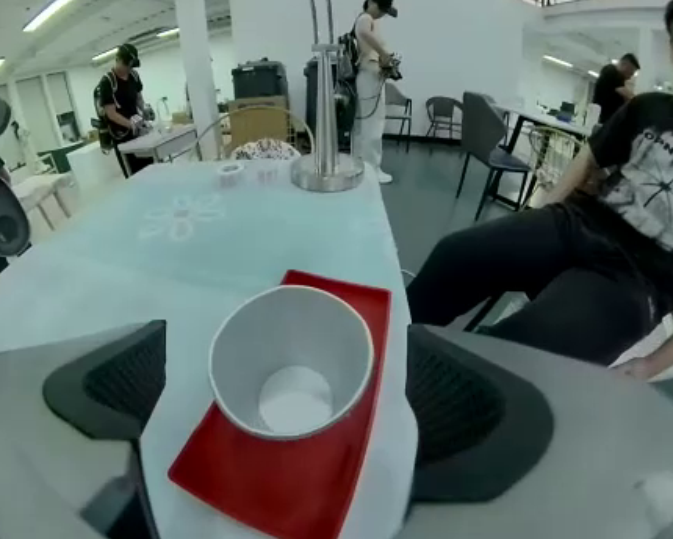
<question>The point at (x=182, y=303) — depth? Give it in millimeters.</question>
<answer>213</answer>
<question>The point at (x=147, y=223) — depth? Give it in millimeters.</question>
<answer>305</answer>
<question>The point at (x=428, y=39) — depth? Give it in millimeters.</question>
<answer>1937</answer>
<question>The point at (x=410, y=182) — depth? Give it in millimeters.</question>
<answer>1952</answer>
